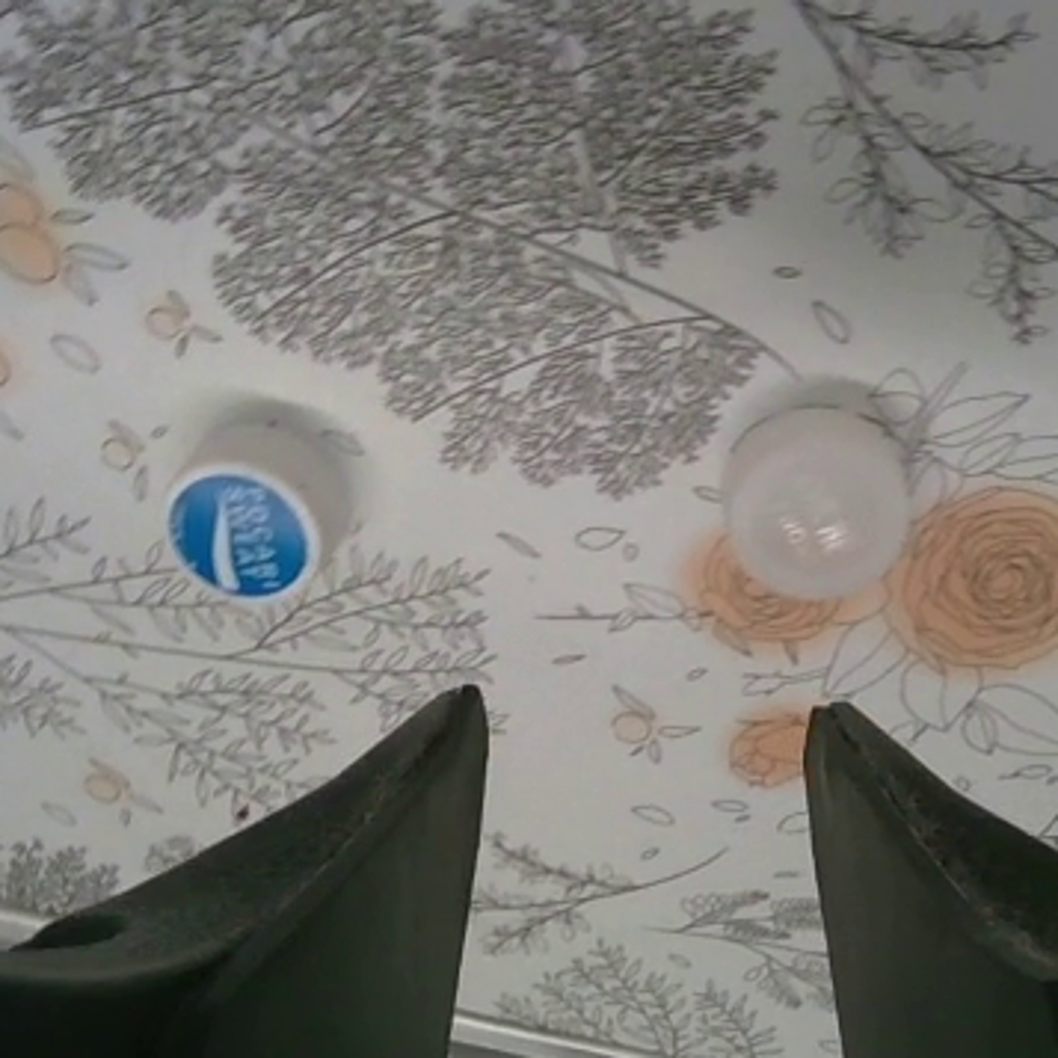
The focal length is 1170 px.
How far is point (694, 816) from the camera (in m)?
0.25
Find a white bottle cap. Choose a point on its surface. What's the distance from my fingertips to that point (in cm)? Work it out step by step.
Where the fingertips would meet: pixel (641, 720), depth ≈ 14.9 cm
White bottle cap: pixel (265, 499), depth ≈ 19.9 cm
Ahead = object depth - fingertip depth = 19.9 - 14.9 = 5.0 cm
Right of the fingertips ≈ -6.5 cm
Down from the fingertips ≈ -3.1 cm
Straight-line distance = √(ahead² + right² + down²) = √(5.0² + (-6.5)² + (-3.1)²) = 8.8 cm
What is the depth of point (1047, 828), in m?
0.24
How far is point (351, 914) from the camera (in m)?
0.09
